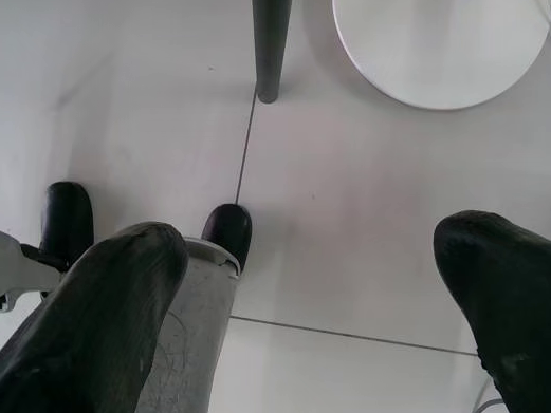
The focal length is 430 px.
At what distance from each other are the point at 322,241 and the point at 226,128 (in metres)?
0.22

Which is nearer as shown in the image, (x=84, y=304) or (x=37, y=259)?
(x=84, y=304)

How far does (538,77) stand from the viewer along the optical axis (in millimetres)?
654

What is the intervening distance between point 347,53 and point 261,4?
361 millimetres

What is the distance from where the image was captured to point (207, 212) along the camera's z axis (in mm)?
641

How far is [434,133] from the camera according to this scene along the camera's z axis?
0.65 m

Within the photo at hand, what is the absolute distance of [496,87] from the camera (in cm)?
61.3

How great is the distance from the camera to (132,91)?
0.64 m

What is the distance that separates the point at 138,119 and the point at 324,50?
30.1 centimetres

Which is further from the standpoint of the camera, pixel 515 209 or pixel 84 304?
pixel 515 209

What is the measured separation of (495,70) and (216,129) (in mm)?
414

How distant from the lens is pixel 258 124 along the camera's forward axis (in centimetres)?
64.7

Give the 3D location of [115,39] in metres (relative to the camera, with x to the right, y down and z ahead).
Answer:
(-0.241, -0.252, 0.641)

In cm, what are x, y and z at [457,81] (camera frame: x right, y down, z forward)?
(26.1, -17.9, 61.1)

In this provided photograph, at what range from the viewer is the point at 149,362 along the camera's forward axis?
0.09 m

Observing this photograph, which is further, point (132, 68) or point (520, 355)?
point (132, 68)

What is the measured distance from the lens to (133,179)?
2.099 feet

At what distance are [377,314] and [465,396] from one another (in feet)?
0.61

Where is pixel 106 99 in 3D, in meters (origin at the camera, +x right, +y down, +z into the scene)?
(-0.254, -0.161, 0.640)

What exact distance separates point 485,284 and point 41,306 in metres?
0.08

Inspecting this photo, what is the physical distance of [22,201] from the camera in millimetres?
637
